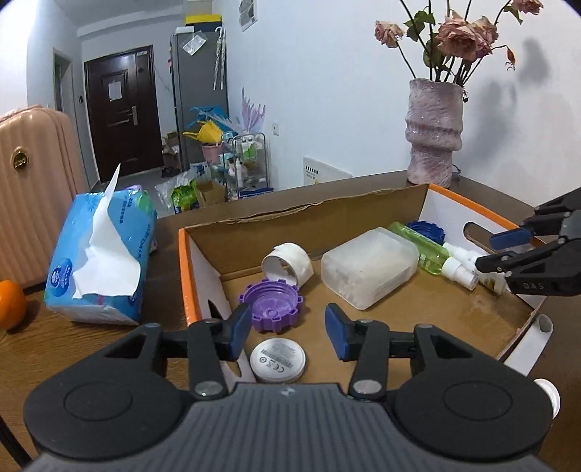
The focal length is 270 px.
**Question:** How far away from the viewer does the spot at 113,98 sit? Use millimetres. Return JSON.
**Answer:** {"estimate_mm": 3173}

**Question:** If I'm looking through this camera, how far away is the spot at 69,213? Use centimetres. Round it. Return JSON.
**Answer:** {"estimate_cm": 23}

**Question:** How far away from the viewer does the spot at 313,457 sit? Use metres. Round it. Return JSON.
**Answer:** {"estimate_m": 0.04}

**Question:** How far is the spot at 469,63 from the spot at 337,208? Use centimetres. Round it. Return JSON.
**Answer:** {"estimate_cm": 45}

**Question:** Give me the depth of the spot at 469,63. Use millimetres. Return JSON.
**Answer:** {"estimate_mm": 362}

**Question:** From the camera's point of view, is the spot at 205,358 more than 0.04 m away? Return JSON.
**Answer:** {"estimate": true}

